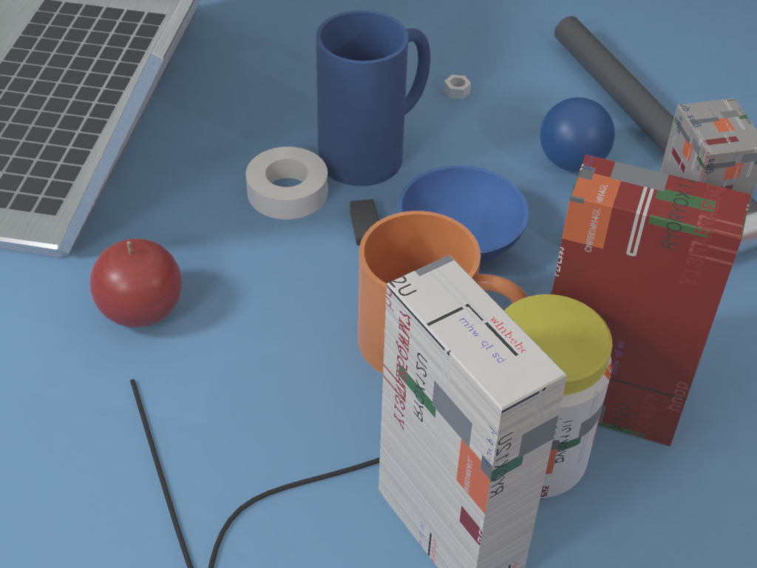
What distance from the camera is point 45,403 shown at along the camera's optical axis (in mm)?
736

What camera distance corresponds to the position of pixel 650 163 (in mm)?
913

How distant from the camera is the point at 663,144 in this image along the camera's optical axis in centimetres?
90.5

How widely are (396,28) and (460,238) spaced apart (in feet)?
0.619

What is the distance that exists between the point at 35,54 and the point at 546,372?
0.619 meters

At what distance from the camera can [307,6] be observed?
1.055m

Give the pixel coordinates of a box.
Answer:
(463,419)

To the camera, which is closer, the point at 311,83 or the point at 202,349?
the point at 202,349

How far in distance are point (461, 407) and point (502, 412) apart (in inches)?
1.45

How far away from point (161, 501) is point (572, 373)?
25.6cm

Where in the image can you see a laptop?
(73,106)

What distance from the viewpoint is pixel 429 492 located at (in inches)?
24.64

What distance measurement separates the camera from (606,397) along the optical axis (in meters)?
0.712

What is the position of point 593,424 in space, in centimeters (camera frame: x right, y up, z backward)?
(12.2, -7.9, -65.7)

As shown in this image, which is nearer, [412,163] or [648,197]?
[648,197]

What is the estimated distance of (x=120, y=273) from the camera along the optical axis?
0.745 meters

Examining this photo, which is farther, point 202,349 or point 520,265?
point 520,265

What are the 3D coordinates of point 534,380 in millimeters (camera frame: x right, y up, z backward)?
(70, -44, -525)

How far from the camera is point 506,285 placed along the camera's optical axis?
71.9 cm
